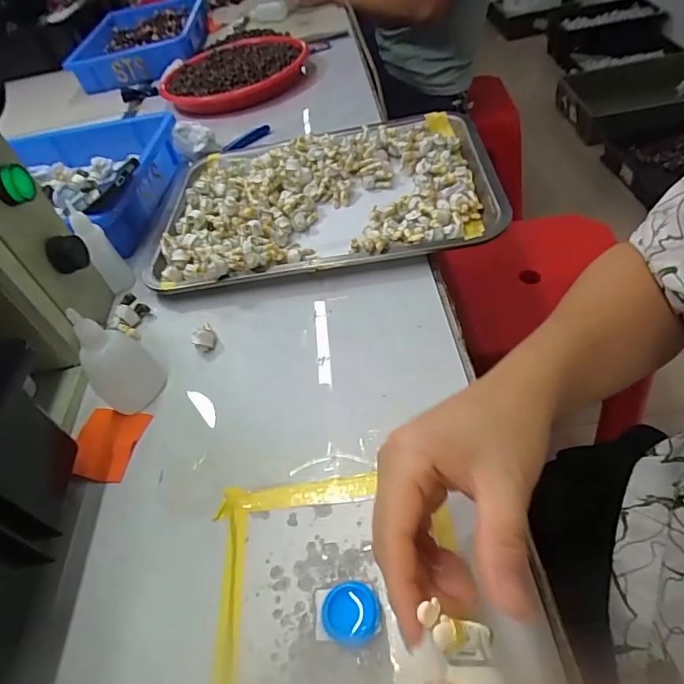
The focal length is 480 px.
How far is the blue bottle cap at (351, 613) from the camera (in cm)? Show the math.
Edges: (351, 581), (351, 646)
Real span ≈ 3.4 cm
Apparent span = 646 − 581 = 65 px
Depth = focal length × real span / apparent span = 480 × 3.4 / 65 = 25.1 cm
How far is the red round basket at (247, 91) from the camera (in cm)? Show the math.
Edges: (160, 96), (309, 49)
Real span ≈ 26.6 cm
Apparent span = √((309 − 160)² + (96 − 49)²) = 156 px
Depth = focal length × real span / apparent span = 480 × 26.6 / 156 = 81.8 cm
